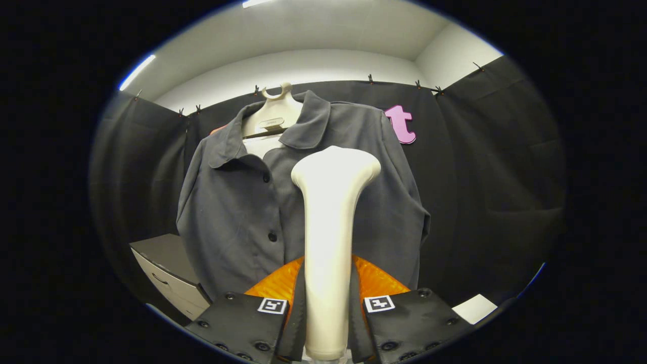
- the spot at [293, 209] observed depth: 0.209 m
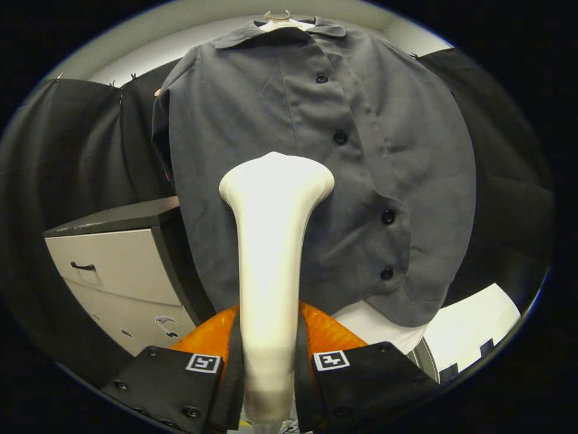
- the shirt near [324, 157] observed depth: 0.201 m
